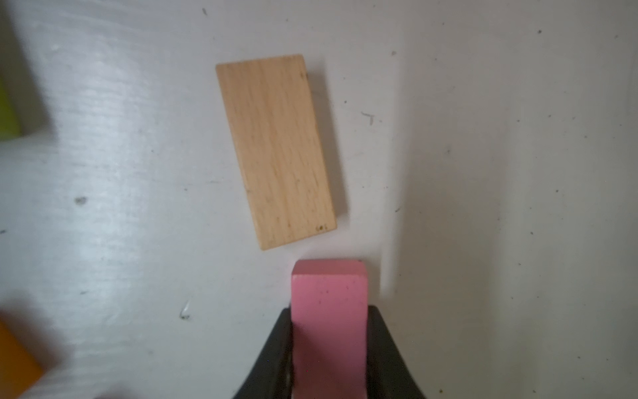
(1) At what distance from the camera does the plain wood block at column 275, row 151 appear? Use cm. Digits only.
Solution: 8.0
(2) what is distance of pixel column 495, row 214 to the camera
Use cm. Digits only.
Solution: 12.3
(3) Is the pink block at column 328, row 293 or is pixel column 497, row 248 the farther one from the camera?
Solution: pixel column 497, row 248
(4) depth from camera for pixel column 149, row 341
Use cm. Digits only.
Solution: 8.7
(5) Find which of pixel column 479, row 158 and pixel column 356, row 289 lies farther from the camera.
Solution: pixel column 479, row 158
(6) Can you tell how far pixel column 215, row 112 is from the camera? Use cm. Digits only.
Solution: 8.5
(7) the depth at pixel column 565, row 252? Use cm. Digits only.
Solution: 14.0
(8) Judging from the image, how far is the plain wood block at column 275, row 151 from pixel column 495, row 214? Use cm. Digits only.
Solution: 12.3
